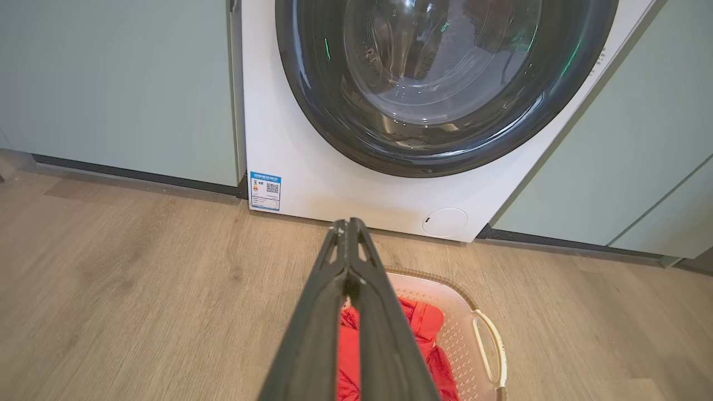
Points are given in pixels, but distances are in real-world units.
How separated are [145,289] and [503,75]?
2.477 ft

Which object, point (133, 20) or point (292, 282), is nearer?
point (133, 20)

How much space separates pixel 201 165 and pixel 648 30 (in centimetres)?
87.2

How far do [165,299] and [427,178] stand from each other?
0.57 metres

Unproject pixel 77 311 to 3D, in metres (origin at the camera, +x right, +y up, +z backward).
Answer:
(-0.484, -0.207, -0.451)

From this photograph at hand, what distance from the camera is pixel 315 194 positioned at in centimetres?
63.1

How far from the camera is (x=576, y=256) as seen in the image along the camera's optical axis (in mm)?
873

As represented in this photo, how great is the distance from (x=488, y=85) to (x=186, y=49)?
0.51m

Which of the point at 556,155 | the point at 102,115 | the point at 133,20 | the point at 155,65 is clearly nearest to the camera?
the point at 133,20

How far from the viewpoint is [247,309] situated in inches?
20.38

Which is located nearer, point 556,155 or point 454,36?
point 454,36

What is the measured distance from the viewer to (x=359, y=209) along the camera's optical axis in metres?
0.66

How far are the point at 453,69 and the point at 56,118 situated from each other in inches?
30.27

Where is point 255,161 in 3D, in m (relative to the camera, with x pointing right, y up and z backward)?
(-0.207, 0.065, -0.572)

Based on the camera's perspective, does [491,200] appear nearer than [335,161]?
No

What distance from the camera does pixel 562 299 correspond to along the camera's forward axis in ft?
2.35

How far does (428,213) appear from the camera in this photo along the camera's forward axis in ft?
2.20

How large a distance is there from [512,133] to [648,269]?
0.93 m

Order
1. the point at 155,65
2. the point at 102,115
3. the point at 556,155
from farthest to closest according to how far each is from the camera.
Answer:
1. the point at 556,155
2. the point at 102,115
3. the point at 155,65

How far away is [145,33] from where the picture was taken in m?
0.42

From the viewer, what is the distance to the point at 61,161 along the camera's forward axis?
1.951 feet

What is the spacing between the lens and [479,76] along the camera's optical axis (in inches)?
18.50

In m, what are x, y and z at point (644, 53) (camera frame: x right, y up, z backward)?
(0.507, 0.243, -0.449)
